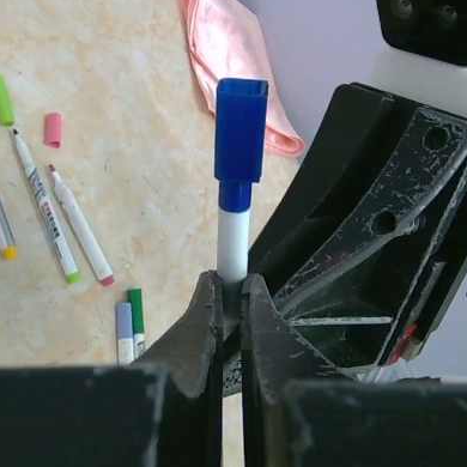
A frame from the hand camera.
Quick question, how long is the blue cap at pixel <242, 98>, in millimetres? Answer: 34 millimeters
The green cap at pixel <135, 293> — depth, in millimetres? Answer: 412 millimeters
how wide the blue cap at pixel <242, 98> is, in millimetres? Answer: 11 millimeters
Which of the white marker at pixel <88, 242> or the blue cap at pixel <242, 98> is the shorter distance from the camera? Answer: the blue cap
How far is the pink cap at pixel <53, 122> from me, looking through this camera, in millimetres? Answer: 409 millimeters
